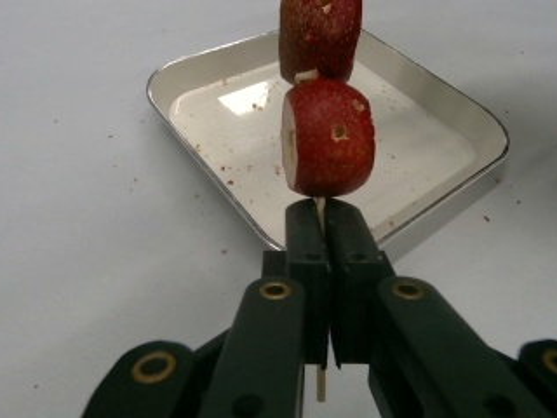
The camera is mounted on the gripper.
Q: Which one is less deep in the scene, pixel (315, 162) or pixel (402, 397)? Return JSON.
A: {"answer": "pixel (402, 397)"}
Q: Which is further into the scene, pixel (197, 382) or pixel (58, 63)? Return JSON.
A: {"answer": "pixel (58, 63)"}
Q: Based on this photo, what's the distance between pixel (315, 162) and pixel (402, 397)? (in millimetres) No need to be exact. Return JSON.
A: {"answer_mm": 50}
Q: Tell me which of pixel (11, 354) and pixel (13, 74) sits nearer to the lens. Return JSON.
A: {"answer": "pixel (11, 354)"}
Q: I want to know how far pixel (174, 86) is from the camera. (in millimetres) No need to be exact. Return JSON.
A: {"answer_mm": 211}
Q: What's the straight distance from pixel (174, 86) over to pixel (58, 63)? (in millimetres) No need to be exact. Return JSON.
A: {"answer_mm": 82}
